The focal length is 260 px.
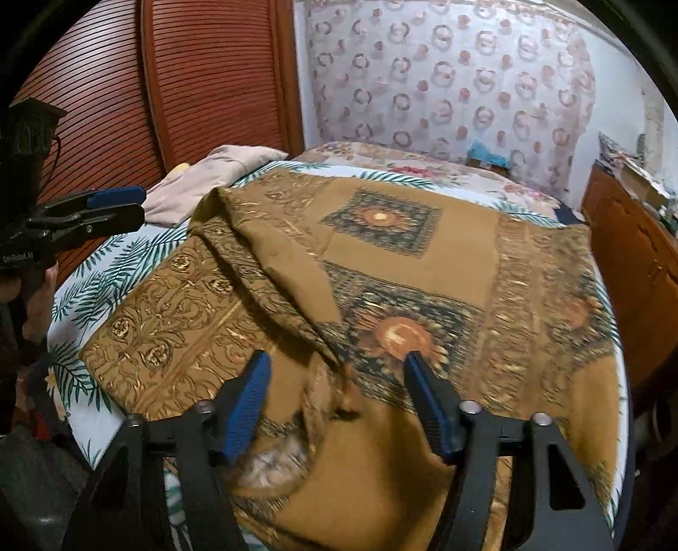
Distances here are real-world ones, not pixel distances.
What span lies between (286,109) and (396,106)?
972 millimetres

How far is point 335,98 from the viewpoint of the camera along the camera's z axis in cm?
173.2

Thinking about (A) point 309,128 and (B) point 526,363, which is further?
(A) point 309,128

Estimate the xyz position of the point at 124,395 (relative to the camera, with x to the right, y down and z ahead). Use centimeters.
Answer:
(-12.9, 6.4, 10.9)

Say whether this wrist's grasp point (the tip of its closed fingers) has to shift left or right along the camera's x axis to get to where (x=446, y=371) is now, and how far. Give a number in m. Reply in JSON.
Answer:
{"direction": "right", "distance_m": 0.061}

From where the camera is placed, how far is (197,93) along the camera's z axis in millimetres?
658

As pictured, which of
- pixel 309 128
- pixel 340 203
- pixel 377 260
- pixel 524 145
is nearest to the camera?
pixel 377 260

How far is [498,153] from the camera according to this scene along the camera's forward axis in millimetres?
1462

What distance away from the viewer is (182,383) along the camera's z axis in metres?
0.125

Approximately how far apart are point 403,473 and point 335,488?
3.2cm

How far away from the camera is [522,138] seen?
1.288 meters

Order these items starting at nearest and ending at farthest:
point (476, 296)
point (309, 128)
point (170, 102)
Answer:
1. point (476, 296)
2. point (170, 102)
3. point (309, 128)

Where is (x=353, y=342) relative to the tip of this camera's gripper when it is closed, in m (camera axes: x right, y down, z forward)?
(0.008, -0.005, 0.023)

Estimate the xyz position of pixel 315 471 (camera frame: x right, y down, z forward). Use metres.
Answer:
(-0.010, 0.083, 0.098)

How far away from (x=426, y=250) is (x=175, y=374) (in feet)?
0.687

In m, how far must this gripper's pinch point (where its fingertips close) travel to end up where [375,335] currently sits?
0.035

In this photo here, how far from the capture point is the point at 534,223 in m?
0.233

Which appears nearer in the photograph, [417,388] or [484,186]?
[417,388]

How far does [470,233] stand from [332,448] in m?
0.221

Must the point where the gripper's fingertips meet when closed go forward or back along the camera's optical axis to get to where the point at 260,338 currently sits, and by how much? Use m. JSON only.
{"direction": "forward", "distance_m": 0.024}

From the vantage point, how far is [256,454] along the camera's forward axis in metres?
0.104

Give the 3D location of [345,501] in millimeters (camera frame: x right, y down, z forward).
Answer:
(3, 93, 87)

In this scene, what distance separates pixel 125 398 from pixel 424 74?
213.6 centimetres

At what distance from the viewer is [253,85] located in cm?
86.3

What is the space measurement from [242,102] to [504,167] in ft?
5.289

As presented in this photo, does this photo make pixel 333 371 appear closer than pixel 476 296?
Yes

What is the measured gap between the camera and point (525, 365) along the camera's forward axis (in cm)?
12.7
